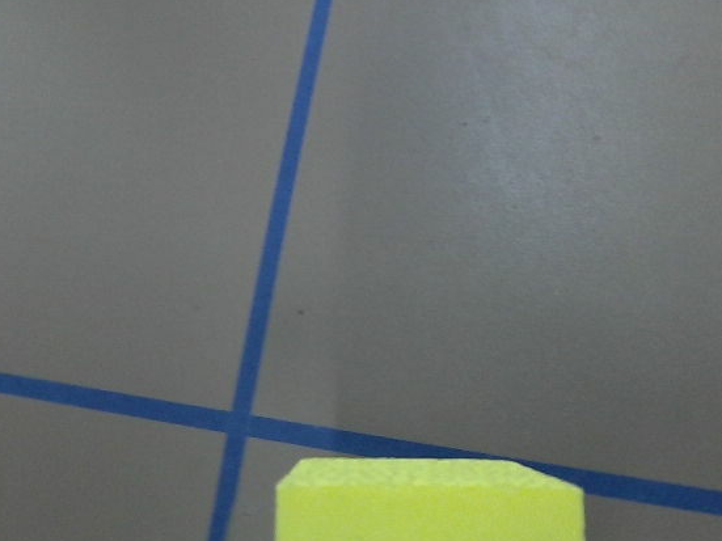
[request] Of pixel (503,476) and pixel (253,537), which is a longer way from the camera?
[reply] Pixel (253,537).
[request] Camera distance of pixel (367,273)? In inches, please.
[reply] 11.9 inches.
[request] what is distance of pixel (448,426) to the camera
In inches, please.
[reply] 10.9 inches.
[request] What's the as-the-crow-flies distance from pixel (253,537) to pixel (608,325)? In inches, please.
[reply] 7.4 inches.
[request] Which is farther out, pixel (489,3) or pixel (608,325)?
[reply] Pixel (489,3).
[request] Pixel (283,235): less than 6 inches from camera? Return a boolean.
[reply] False
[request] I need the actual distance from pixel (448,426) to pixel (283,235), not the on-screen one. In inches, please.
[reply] 4.9 inches.
